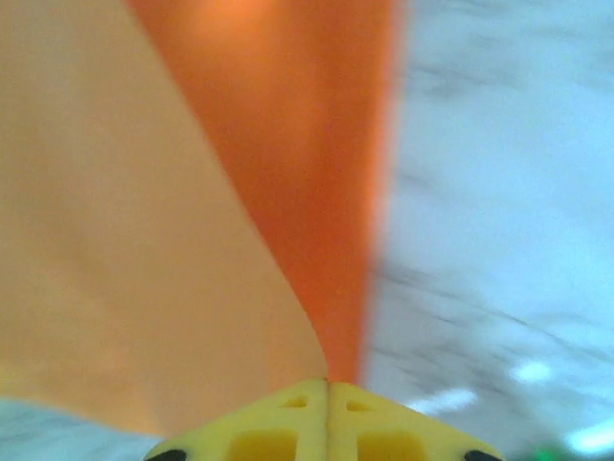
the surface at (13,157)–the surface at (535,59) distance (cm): 32.7
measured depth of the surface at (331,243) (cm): 26.8
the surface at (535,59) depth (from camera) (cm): 25.0
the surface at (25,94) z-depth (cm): 29.2
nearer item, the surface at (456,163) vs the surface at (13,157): surface at (456,163)
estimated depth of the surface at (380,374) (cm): 26.5
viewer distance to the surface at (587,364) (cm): 24.7
